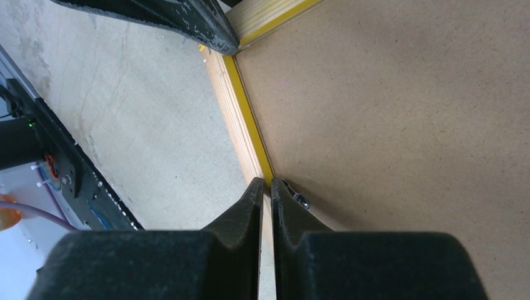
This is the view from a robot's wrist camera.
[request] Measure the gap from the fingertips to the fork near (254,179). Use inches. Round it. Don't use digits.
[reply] Not in frame
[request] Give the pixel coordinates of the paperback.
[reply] Not in the image
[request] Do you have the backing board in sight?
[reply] Yes
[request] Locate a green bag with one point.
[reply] Not visible
